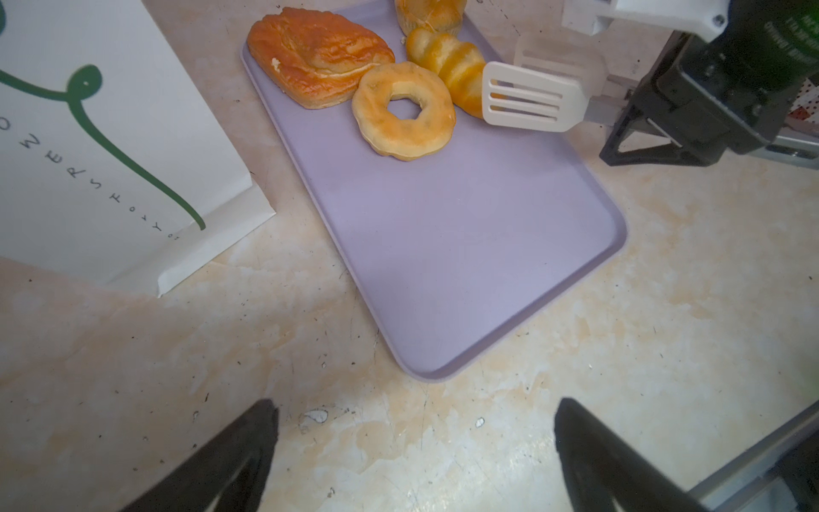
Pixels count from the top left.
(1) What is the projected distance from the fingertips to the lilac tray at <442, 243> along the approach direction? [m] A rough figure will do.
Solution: approximately 0.18 metres
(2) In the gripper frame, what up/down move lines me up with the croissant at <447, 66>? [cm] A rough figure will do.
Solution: up by 12 centimetres
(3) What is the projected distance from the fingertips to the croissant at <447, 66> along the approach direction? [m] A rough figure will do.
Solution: approximately 0.29 metres
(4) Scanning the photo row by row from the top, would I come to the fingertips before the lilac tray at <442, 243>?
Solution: no
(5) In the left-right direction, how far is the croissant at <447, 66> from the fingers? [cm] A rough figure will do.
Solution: right by 4 centimetres
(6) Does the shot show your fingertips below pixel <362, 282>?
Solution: yes
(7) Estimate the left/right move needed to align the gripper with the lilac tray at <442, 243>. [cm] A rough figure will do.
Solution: right by 3 centimetres
